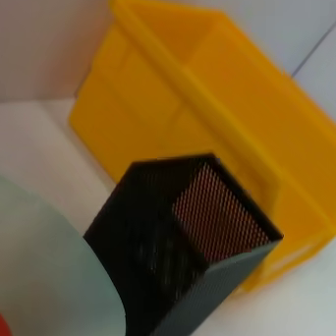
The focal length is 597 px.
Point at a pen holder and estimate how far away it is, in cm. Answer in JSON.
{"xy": [181, 249], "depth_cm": 30.3}
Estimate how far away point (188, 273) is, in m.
0.30
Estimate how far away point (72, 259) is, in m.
0.33
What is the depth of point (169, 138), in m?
0.43
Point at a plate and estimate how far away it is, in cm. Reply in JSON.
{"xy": [72, 294], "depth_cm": 32.0}
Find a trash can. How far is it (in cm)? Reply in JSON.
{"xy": [230, 88], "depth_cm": 52.8}
